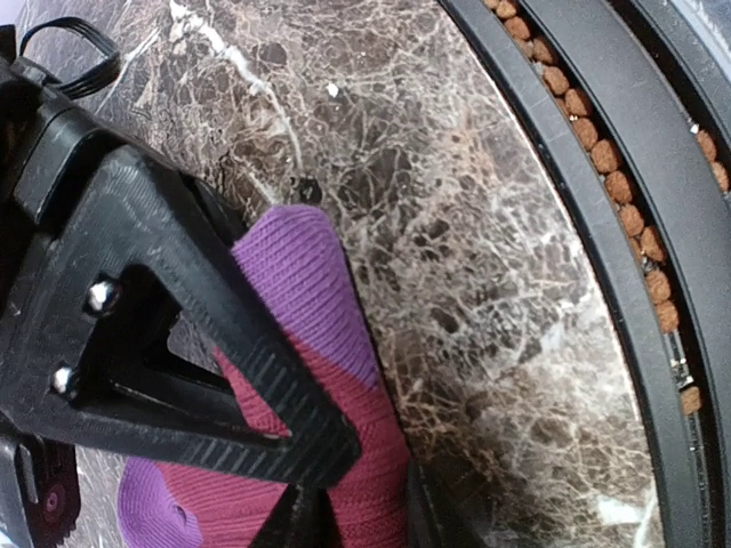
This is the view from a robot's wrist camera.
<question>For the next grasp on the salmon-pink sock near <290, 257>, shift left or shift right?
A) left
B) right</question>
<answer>A</answer>
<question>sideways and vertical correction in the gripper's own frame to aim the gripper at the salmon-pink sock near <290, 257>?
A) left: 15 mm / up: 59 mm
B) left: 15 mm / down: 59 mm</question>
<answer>A</answer>
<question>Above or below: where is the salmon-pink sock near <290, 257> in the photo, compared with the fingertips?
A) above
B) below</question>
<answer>A</answer>
